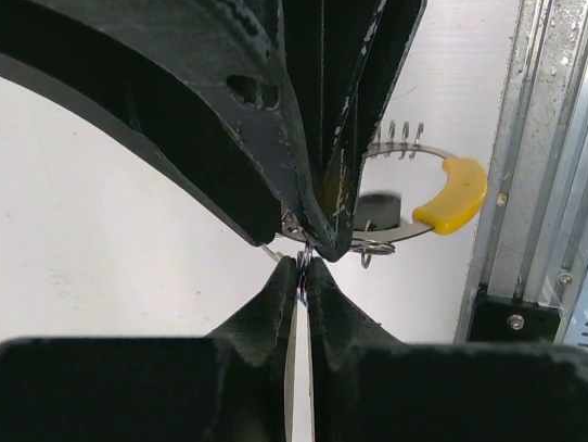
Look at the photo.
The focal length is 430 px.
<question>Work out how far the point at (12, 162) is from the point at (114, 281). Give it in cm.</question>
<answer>17.5 centimetres or so.</answer>
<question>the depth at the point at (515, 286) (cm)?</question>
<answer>Roughly 36.5 centimetres.</answer>
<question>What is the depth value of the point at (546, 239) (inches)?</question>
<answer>The camera is 13.4 inches from the point at (546, 239).</answer>
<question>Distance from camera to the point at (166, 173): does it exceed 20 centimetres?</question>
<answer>No</answer>
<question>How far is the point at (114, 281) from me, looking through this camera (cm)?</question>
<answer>That's 51.0 centimetres.</answer>
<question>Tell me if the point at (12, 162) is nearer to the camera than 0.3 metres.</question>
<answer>No</answer>
